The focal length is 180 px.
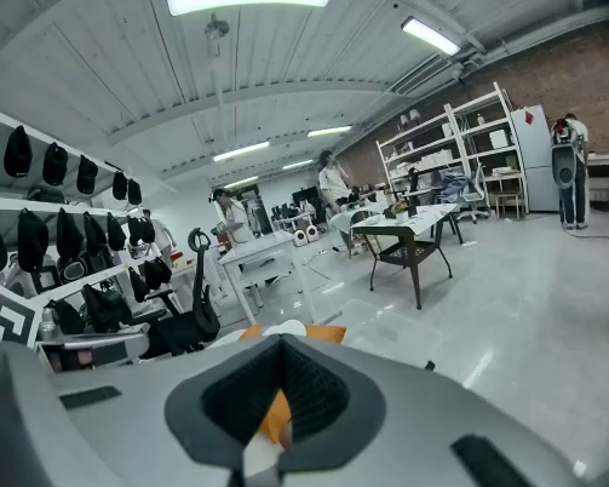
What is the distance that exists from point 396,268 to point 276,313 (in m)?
1.45

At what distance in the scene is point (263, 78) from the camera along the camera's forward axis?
2048 millimetres

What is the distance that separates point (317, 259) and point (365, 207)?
128.3cm

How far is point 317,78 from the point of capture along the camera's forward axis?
95.05 inches

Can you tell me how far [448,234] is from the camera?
2389 millimetres

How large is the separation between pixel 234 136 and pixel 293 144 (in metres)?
2.01

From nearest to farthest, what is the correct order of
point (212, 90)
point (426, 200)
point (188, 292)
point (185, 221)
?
point (212, 90) < point (188, 292) < point (426, 200) < point (185, 221)

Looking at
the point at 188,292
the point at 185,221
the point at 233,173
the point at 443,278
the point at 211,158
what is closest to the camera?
the point at 443,278

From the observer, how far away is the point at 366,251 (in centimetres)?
287.6

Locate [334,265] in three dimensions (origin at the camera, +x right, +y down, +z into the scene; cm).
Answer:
(45.2, 33.1, 270.6)

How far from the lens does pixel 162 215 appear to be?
415.3 cm

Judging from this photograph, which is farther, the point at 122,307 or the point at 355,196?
the point at 355,196

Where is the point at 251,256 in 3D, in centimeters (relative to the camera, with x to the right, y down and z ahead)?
(-38.7, 9.3, 129.1)

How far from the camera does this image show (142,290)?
39.01 inches

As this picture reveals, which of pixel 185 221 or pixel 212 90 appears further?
pixel 185 221

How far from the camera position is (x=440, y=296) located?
1308 mm

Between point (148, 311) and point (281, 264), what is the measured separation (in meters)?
1.16

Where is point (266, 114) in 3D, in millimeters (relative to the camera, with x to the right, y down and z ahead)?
(-675, -2512, 3074)

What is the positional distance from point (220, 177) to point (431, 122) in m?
5.52

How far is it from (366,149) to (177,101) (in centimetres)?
517.9

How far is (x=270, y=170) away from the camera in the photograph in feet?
18.03

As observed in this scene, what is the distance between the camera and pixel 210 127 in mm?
2730

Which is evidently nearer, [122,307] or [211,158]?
[122,307]
